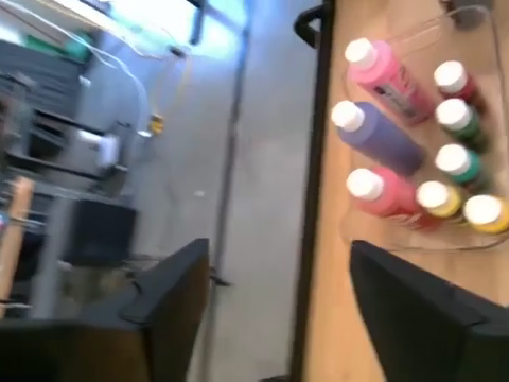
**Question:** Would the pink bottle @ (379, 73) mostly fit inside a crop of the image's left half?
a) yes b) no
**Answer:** b

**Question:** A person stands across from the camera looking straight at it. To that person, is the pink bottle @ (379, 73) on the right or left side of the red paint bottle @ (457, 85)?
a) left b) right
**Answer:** b

